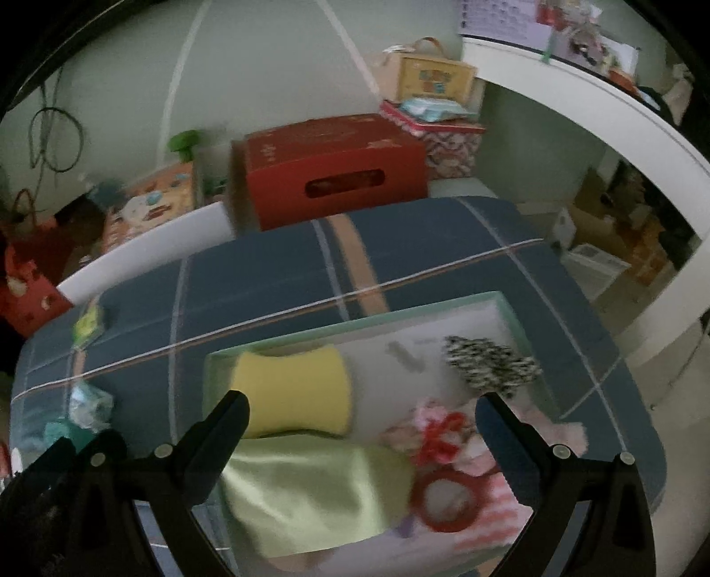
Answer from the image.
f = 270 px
Input: How far apart, point to point, are the spot at pixel (283, 218) and the spot at pixel (381, 229)? Answer in mm. A rough figure will do.
Output: 190 mm
Input: How far apart, point to point, are the spot at pixel (322, 398) and the spot at pixel (458, 326)? Answer in mm. A rough figure will do.
Output: 153 mm
Input: How far apart, point to point, are the spot at pixel (353, 460) and the spot at pixel (525, 455)? Answer in mm. A rough figure will do.
Output: 133 mm
Input: how far away is the spot at pixel (283, 218) from the camera in this shot
Answer in mm. A rough figure will do.
Output: 442 mm
Input: Does the gap between the lens and the spot at pixel (525, 455) exceed 30 mm?
Output: Yes
Input: Tell me which of the spot at pixel (322, 398) and the spot at pixel (381, 229) is more distant from the lens.
Output: The spot at pixel (381, 229)
